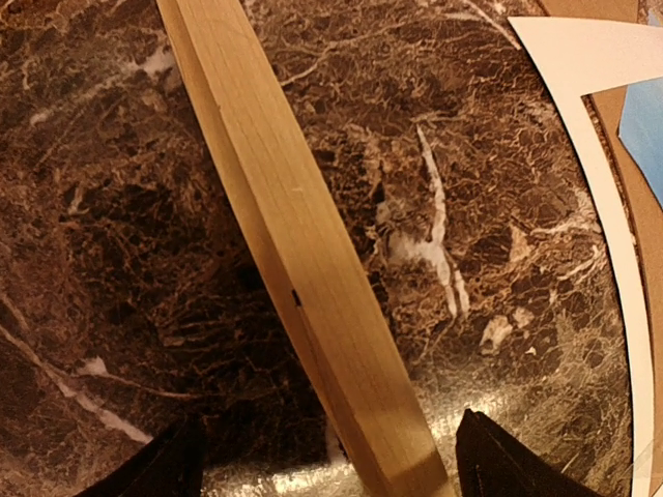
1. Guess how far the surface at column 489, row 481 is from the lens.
Approximately 2.8 inches.
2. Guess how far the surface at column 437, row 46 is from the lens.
Approximately 5.0 inches.
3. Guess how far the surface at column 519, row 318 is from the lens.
Approximately 4.9 inches.
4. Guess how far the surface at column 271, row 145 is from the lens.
Approximately 3.4 inches.
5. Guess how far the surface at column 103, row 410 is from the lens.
Approximately 3.8 inches.
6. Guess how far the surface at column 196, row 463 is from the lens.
Approximately 3.4 inches.
